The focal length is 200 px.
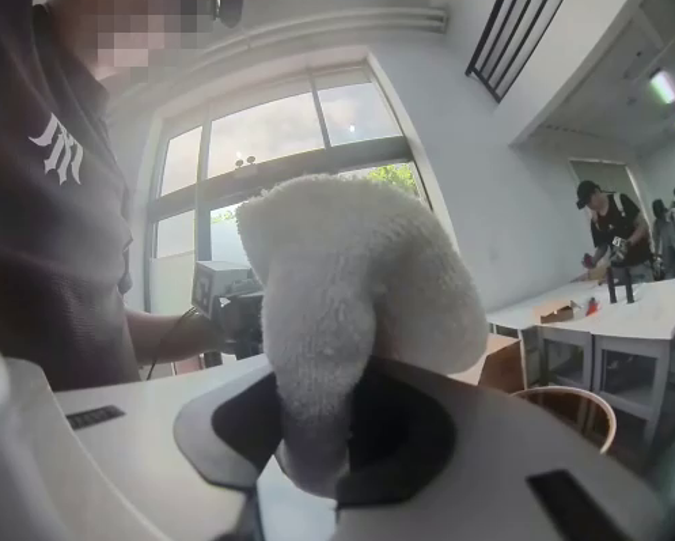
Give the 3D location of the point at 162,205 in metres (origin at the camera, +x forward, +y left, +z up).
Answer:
(2.085, 2.331, 0.829)

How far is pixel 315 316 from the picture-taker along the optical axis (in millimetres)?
71

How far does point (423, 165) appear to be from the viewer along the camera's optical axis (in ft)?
6.267

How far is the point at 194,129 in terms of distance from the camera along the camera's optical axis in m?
2.255

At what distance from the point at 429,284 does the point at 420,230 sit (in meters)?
0.023

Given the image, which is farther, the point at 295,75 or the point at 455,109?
the point at 295,75

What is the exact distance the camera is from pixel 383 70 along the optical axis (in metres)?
1.924

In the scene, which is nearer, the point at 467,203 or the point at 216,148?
the point at 467,203

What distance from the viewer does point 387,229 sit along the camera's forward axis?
75 mm

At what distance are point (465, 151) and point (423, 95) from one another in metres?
0.872

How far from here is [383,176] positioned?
2.154 metres

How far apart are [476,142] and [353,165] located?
1.390m

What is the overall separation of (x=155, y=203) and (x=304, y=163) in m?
2.157

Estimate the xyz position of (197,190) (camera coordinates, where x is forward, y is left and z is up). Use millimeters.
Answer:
(2064, 1712, 962)

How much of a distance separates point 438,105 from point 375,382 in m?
2.856

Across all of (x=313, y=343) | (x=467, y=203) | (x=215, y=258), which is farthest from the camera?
(x=215, y=258)

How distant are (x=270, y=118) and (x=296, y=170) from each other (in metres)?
1.012

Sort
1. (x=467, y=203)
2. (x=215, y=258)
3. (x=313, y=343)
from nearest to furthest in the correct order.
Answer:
(x=313, y=343) < (x=467, y=203) < (x=215, y=258)

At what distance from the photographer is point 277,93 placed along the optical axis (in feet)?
7.440

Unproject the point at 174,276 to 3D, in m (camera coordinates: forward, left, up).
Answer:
(2.039, 1.952, -0.112)

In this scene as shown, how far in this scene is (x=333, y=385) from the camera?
0.073m

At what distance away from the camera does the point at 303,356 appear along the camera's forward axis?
0.236ft

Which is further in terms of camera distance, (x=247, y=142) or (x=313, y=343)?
(x=247, y=142)
